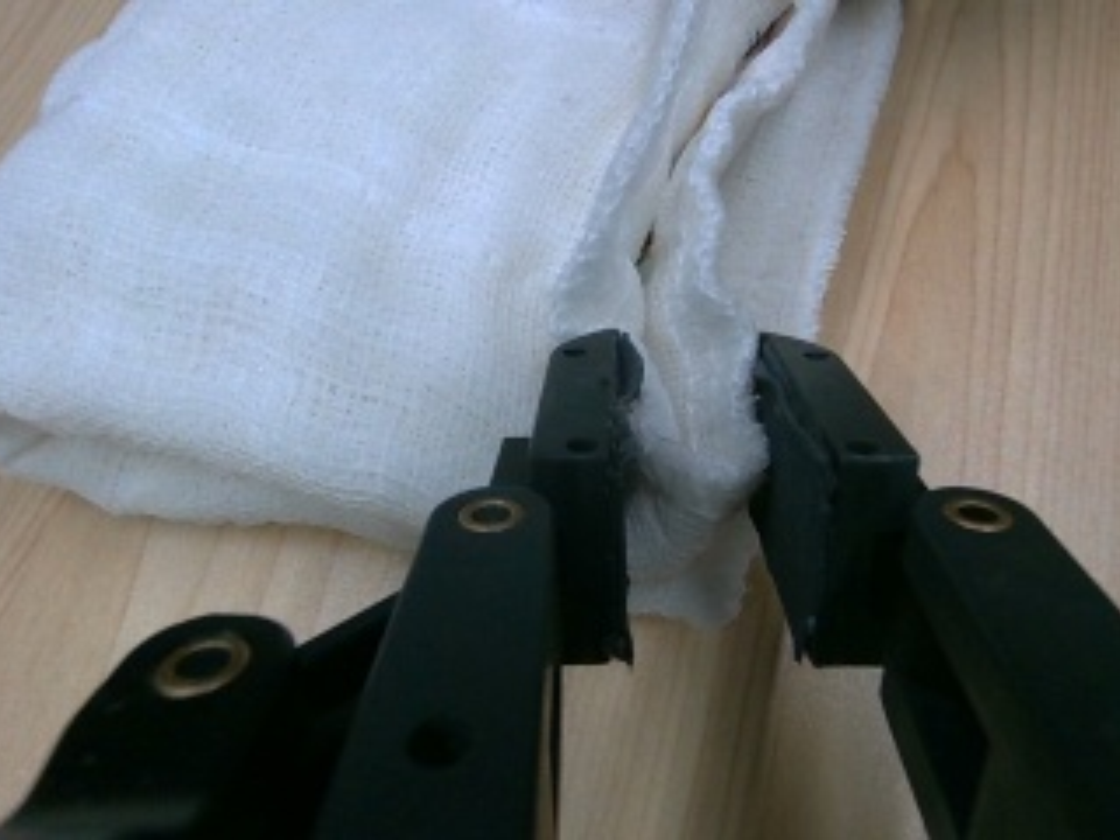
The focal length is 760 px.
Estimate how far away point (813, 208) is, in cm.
12.4
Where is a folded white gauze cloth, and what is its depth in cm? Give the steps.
Pixel: (330, 264)
Edge pixels: (5, 158), (815, 317)
Size in pixels = √((815 − 5)² + (317 − 158)²) = 825 px
Actual size ≈ 12.2 cm
Distance from the camera = focal length × actual size / size in pixels = 760 × 12.2 / 825 = 11.2 cm
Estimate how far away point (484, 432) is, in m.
0.10
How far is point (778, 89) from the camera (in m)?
0.11
